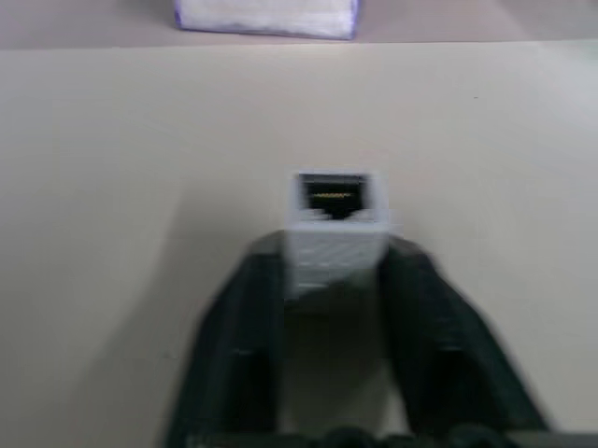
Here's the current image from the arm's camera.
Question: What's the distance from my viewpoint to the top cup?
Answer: No top cup in view, so I can't say.

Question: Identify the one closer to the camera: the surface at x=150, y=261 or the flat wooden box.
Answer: I can't find the flat wooden box in this picture.

